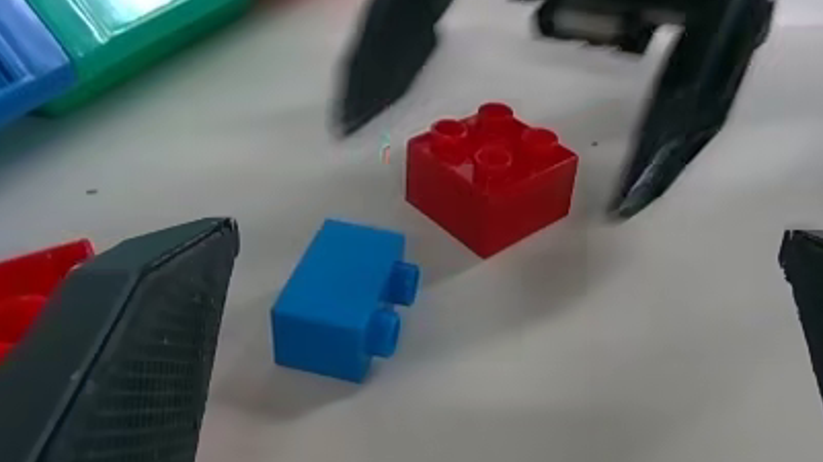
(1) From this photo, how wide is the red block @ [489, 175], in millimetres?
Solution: about 39mm
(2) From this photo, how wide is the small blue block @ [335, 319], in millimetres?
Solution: about 23mm
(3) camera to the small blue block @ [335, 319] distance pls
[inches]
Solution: about 6.2in
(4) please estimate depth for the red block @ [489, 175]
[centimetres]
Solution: about 19.4cm
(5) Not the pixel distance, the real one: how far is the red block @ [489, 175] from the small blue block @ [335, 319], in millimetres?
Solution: about 56mm
